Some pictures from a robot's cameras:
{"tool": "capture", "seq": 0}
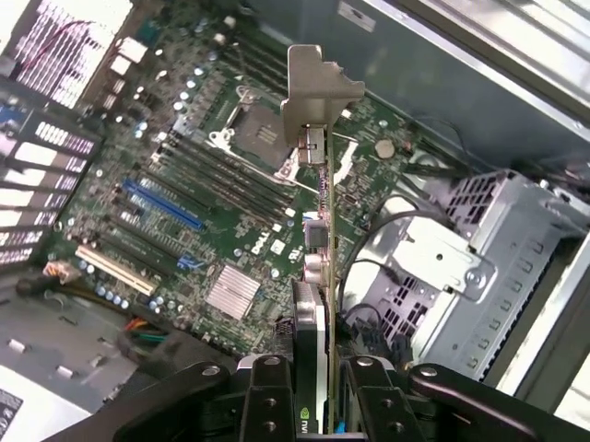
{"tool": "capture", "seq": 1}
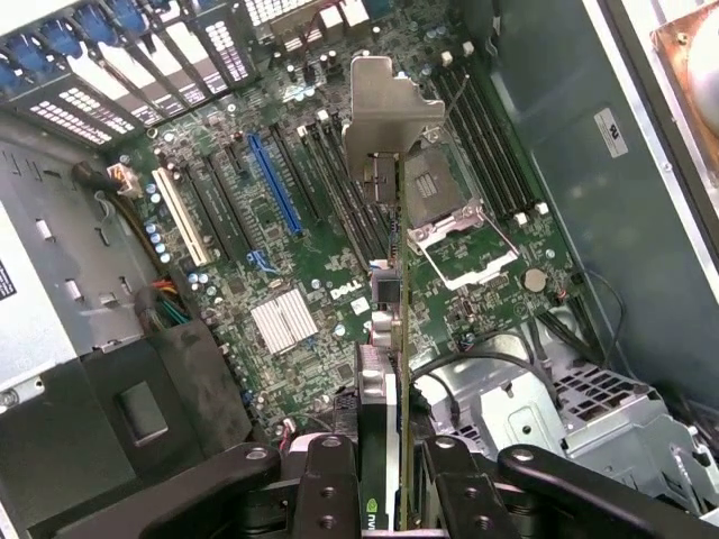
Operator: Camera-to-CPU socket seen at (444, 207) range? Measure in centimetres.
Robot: It's 37.9 centimeters away.
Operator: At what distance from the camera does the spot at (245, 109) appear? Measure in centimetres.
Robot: The spot at (245, 109) sits about 37.5 centimeters away.
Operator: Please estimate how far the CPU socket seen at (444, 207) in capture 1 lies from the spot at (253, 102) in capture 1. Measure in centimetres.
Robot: Estimated: 18.6 centimeters.
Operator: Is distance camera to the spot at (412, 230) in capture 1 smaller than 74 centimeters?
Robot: yes
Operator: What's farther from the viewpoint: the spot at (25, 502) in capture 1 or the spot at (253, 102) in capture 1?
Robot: The farther one is the spot at (253, 102) in capture 1.
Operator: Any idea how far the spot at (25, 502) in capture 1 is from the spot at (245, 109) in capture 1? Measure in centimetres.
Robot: ~30.7 centimeters
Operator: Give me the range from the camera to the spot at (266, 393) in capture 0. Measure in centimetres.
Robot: It's 8.6 centimeters away.
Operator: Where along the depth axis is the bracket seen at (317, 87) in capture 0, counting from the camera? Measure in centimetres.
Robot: Looks like 12.3 centimeters.
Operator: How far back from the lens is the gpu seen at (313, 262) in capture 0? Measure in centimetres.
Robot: Its depth is about 15.2 centimeters.
